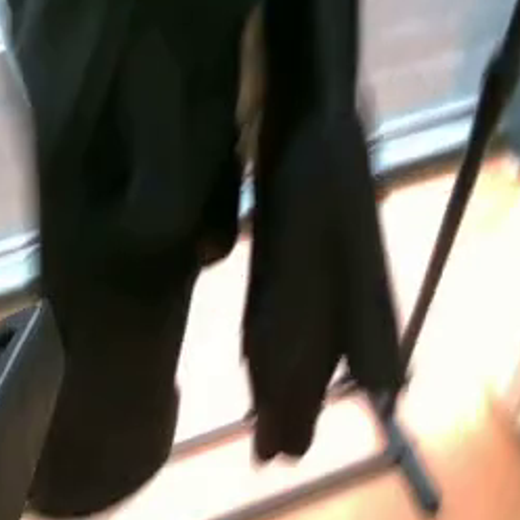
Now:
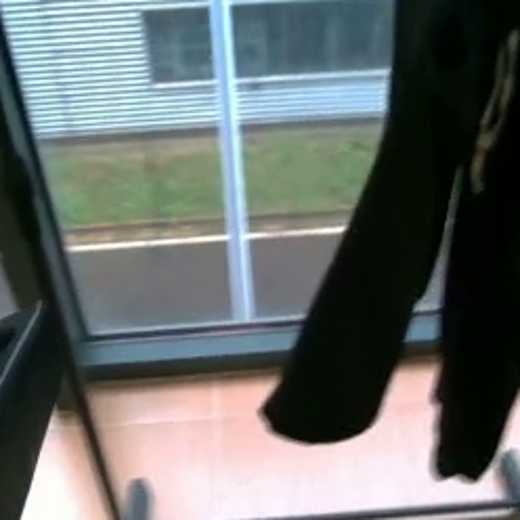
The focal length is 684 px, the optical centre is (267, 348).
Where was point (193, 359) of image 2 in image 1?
out of view
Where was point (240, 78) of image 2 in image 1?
out of view
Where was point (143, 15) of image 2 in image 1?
out of view
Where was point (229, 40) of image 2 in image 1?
out of view
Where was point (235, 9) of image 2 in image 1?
out of view
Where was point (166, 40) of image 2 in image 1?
out of view
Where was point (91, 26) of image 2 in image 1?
out of view
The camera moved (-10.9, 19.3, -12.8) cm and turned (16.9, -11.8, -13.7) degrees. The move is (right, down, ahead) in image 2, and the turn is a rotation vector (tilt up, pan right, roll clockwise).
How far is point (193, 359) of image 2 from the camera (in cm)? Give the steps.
Same point in image 1: out of view, so can't triangulate
Depth by eye ≈ 159.7 cm
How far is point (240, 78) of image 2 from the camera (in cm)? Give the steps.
Same point in image 1: out of view, so can't triangulate
Depth by eye ≈ 123.4 cm
